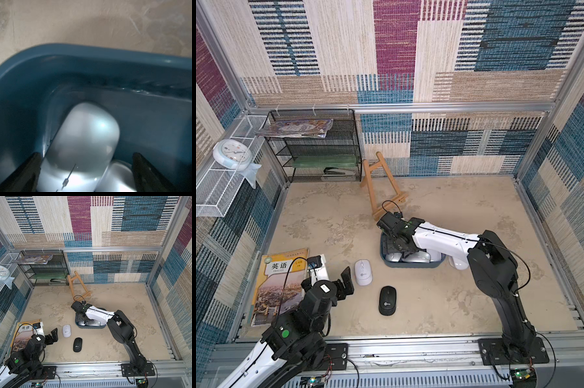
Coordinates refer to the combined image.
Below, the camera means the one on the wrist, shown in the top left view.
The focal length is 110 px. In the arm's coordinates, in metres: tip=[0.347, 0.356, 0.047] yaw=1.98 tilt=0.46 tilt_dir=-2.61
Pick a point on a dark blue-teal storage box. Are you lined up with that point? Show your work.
Dark blue-teal storage box: pixel (84, 51)
Going straight down, the gripper lands at: (87, 157)
Offset right in the image ≈ 0.000 m
Offset up in the image ≈ 0.073 m
Image right, in the arm's axes = (cos(yaw), sin(yaw)) = (cos(1.98), sin(1.98)) = (-0.398, 0.917)
Image up, in the arm's axes = (-sin(yaw), cos(yaw)) = (-0.917, -0.398)
Move = offset right · image right + offset up · image up = 0.000 · (-0.398, 0.917) + 0.073 · (-0.917, -0.398) = (-0.067, -0.029) m
Target = tip + move = (0.347, 0.356) + (-0.067, -0.029) = (0.280, 0.327) m
Distance to move = √((-0.067)² + (-0.029)²) = 0.073 m
Lined up (within 0.02 m)? 0.073 ≥ 0.02, so no
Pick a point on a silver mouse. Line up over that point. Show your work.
Silver mouse: pixel (80, 136)
Going straight down, the gripper lands at: (87, 157)
Offset right in the image ≈ -0.006 m
Offset up in the image ≈ 0.018 m
Image right, in the arm's axes = (cos(yaw), sin(yaw)) = (cos(1.98), sin(1.98)) = (-0.398, 0.917)
Image up, in the arm's axes = (-sin(yaw), cos(yaw)) = (-0.917, -0.398)
Move = offset right · image right + offset up · image up = -0.006 · (-0.398, 0.917) + 0.018 · (-0.917, -0.398) = (-0.014, -0.013) m
Target = tip + move = (0.347, 0.356) + (-0.014, -0.013) = (0.333, 0.343) m
Distance to move = √((-0.014)² + (-0.013)²) = 0.019 m
Lined up before the move (within 0.02 m)? 0.019 < 0.02, so yes
